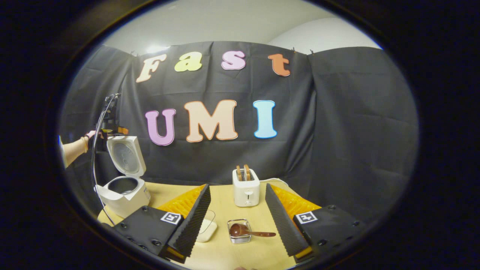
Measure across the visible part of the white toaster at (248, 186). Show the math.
True size ≈ 12.1 cm
Edges: (233, 186), (260, 186)
Size in pixels = 260 − 233 = 27 px
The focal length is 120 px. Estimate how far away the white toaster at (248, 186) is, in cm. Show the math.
Depth = focal length × true size / size in pixels = 120 × 12.1 / 27 = 53.8 cm
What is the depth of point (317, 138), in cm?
84.2
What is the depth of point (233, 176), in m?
0.610
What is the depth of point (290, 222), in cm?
6.1
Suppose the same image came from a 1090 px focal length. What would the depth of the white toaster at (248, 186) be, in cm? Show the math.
Depth = focal length × true size / size in pixels = 1090 × 12.1 / 27 = 488.5 cm
